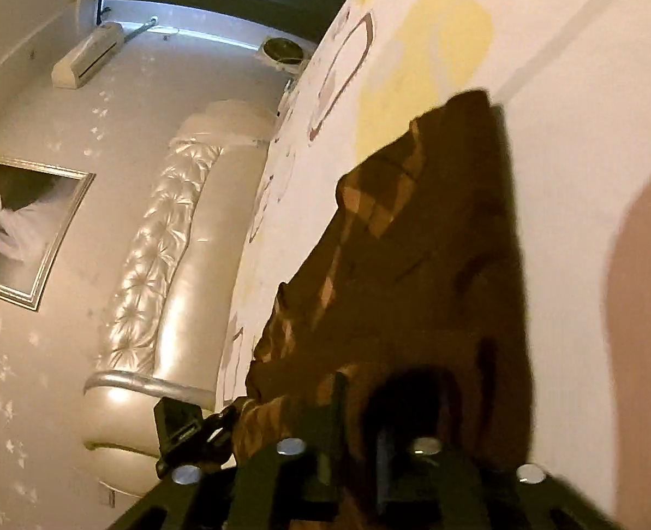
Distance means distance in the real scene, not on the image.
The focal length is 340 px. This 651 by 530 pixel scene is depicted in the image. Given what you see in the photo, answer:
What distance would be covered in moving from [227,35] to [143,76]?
0.921 metres

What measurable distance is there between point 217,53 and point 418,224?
315.9cm

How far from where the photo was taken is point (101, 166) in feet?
5.568

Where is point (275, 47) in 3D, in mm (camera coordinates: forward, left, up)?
(2333, 447, 1791)

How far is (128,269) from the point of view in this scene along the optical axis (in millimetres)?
1332

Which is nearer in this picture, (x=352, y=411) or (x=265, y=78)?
(x=352, y=411)

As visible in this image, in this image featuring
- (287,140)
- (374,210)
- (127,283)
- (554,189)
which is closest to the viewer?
(554,189)

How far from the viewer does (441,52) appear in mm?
185

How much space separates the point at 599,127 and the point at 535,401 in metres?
0.086

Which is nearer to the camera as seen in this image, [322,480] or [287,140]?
[322,480]

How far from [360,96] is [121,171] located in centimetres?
192.5

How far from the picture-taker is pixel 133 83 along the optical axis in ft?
6.736

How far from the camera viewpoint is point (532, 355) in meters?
0.081

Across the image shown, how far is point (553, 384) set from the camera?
0.232 ft

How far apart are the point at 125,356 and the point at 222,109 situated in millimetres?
1457

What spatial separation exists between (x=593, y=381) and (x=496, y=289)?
0.044 m

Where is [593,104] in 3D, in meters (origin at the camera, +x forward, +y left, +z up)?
(0.073, -0.084, 0.056)

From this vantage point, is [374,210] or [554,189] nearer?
[554,189]

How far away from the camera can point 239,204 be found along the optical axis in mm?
1495

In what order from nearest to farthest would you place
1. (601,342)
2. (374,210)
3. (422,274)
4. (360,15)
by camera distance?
(601,342), (422,274), (374,210), (360,15)

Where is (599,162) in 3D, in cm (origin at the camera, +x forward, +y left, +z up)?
(7.1, -7.8, 3.3)

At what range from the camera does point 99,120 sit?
5.978ft

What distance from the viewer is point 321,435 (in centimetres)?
8.5
